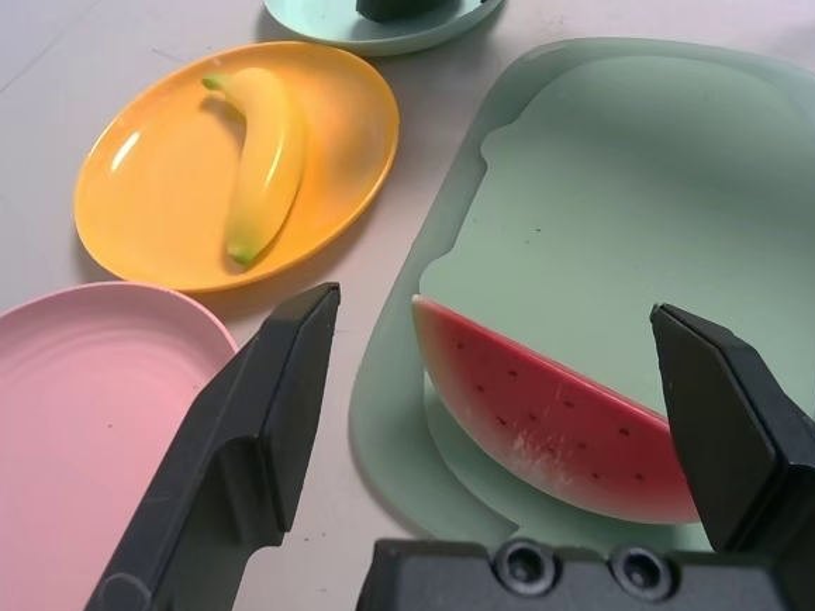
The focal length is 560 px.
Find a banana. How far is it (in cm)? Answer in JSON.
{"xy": [270, 172], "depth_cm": 32.6}
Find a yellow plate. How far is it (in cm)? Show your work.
Position in the image: (158, 175)
Edge pixels: (83, 243), (389, 90)
Span in the image = sqrt((389 - 83)^2 + (243 - 90)^2) = 342 px
Real span ≈ 20.5 cm
Distance = focal length * real span / span in the image = 560 * 20.5 / 342 = 33.6 cm
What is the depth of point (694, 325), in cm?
10.8
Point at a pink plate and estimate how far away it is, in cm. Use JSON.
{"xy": [104, 362], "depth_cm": 29.7}
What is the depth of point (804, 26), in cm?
35.3
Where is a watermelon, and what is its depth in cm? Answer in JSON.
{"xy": [589, 446], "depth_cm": 18.5}
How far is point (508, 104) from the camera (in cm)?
35.5
